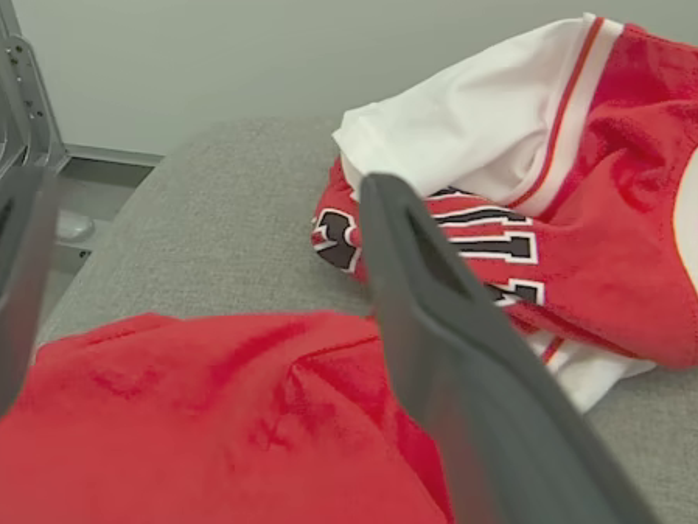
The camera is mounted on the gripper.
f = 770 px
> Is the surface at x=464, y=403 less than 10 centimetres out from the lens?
yes
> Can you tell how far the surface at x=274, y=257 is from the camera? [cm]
37.5 centimetres
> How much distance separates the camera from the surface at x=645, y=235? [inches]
11.9 inches
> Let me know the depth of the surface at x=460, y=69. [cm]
32.9 centimetres
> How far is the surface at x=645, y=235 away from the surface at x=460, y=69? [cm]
9.5 centimetres
